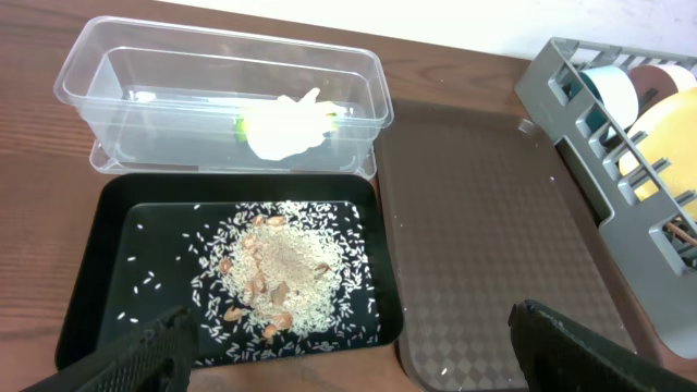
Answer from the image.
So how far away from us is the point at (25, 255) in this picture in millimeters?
About 323 mm.
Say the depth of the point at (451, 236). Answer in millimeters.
Estimated at 432 mm.
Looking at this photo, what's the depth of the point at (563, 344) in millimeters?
70 mm from the camera.
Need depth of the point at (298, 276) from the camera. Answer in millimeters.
Somewhere near 351 mm.
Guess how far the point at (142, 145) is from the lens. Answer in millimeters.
About 366 mm from the camera.
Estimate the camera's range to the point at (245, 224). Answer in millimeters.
It's about 382 mm away.
